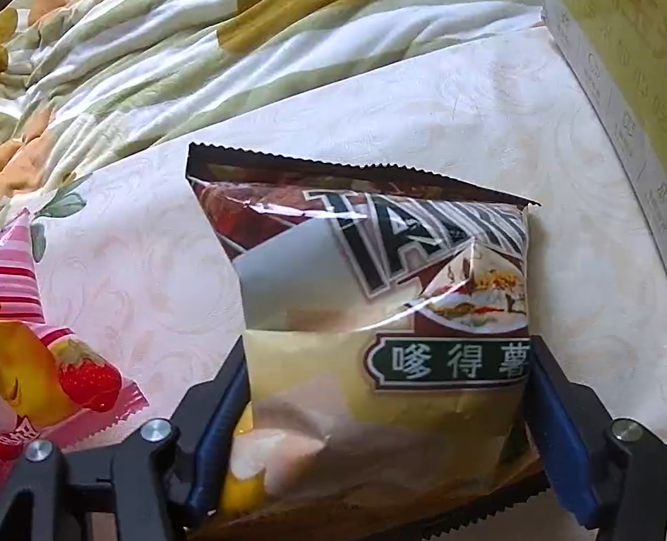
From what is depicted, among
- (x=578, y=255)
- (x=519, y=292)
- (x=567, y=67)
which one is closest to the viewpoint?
(x=519, y=292)

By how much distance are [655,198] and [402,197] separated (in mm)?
101

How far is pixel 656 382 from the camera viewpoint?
0.119 meters

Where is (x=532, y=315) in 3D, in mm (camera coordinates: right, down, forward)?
(71, 17, 143)

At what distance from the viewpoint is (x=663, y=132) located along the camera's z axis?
4.07 inches

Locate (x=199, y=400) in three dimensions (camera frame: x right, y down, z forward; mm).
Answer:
(-30, 29, 90)

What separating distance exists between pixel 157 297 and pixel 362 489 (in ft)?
0.485

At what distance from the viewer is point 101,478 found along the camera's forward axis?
71 mm

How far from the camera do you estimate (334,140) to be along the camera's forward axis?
0.201 meters

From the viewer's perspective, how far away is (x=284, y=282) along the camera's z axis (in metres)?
0.095

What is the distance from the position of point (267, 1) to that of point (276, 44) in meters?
0.124

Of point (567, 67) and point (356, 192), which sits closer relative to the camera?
point (356, 192)

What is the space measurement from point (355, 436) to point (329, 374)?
0.013m

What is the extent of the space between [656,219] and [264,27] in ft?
1.786

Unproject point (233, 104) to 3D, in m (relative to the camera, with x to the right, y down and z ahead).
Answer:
(-0.123, -0.193, 0.478)

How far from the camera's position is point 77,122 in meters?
0.598

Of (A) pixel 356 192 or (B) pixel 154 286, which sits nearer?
(A) pixel 356 192

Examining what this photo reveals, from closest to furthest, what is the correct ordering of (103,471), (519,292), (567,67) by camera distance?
1. (103,471)
2. (519,292)
3. (567,67)

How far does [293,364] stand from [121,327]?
0.479ft

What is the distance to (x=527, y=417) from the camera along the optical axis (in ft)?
0.304

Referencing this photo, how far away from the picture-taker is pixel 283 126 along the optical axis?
0.718ft

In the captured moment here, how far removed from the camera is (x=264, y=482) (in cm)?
7.7

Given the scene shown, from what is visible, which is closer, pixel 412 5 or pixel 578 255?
pixel 578 255
